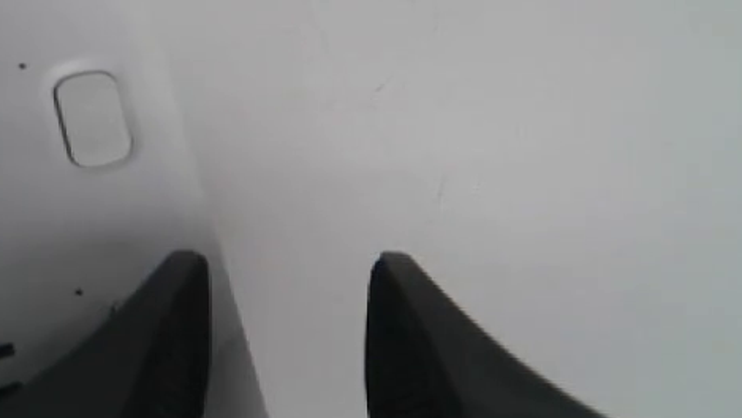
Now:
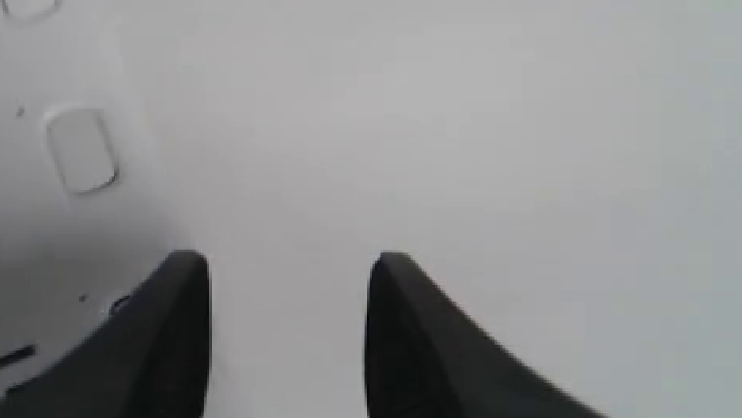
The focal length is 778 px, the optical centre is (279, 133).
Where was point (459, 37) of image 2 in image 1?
[616, 180]
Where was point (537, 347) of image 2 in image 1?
out of view
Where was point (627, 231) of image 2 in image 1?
out of view
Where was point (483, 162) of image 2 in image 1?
[639, 344]
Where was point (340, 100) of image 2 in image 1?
[468, 255]
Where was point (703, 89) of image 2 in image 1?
out of view
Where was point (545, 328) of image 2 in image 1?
out of view
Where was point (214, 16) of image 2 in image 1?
[322, 140]
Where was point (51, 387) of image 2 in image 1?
on the gripper
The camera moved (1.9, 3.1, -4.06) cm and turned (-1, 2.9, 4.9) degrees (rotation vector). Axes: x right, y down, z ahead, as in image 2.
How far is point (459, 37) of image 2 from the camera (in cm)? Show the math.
Same point in image 1: (616, 180)
Lens distortion: small
Without the rotation = (616, 180) rotated by (1, -2.9, -4.9) degrees = (572, 139)
Parallax in x = 572 - 459 = 113 px
Pixels from centre = 572 - 279 = 293 px
Depth = (focal length * move right - pixels from centre * move ahead) / parallax = (778 * 1.9 - 293 * (-4.06)) / 113 = (1478.2 - (-1189.58)) / 113 = 2667.78 / 113 = 23.6 cm
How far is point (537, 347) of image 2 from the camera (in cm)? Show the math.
Same point in image 1: out of view, so can't triangulate
Depth by eye: about 22.3 cm
